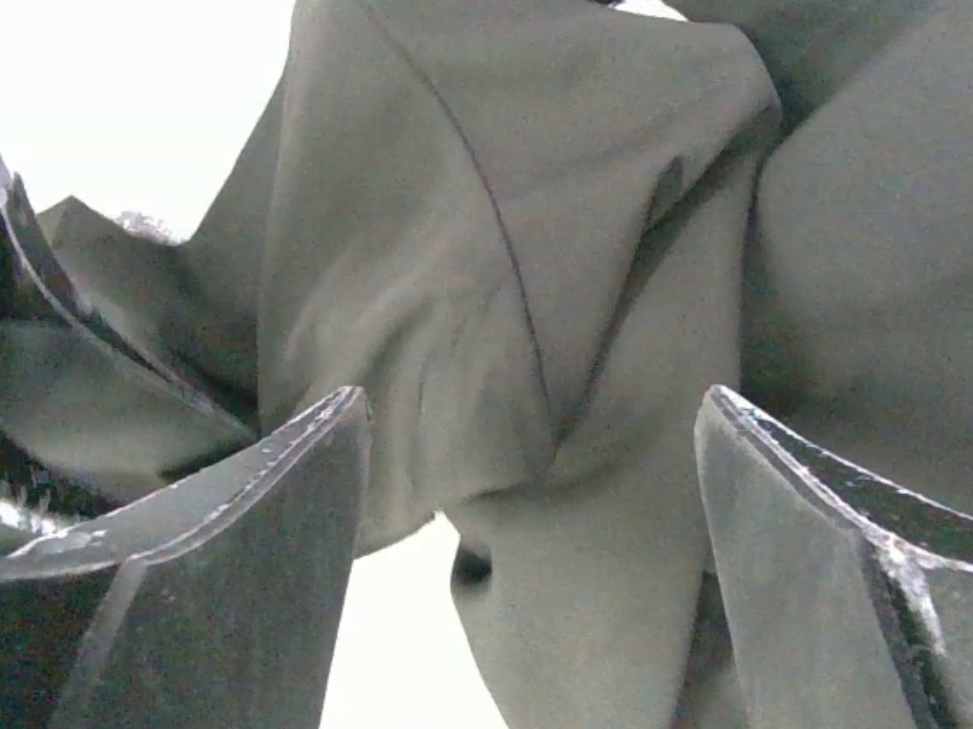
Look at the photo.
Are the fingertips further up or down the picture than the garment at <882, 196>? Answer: Down.
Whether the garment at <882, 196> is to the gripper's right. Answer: Yes.
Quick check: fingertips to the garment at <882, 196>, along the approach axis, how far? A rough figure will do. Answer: ~66mm.
